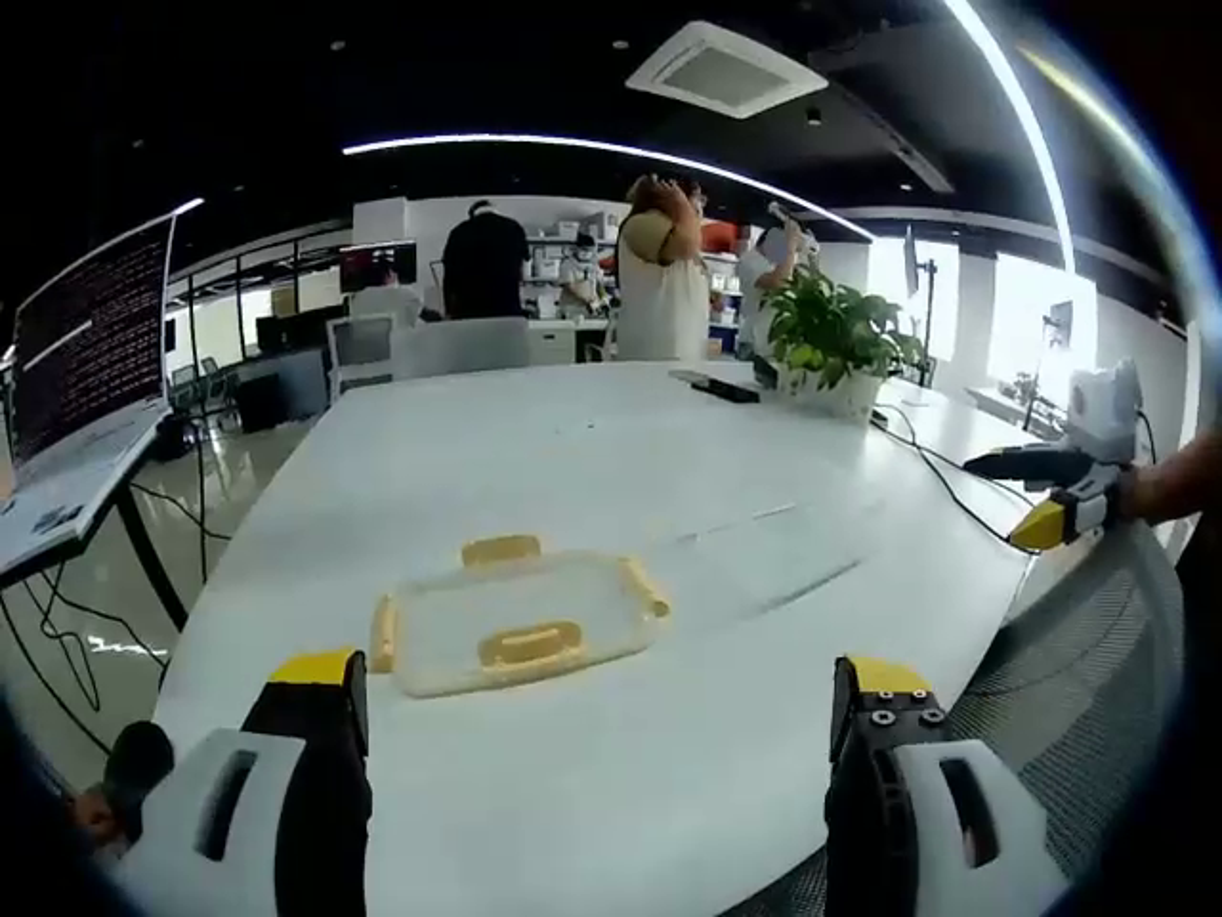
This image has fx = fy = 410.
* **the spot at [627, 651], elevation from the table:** 0.0 cm.
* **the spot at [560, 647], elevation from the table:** 2.4 cm.
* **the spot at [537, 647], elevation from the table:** 2.7 cm.
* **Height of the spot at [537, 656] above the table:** 2.0 cm.
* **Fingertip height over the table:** 10.5 cm.
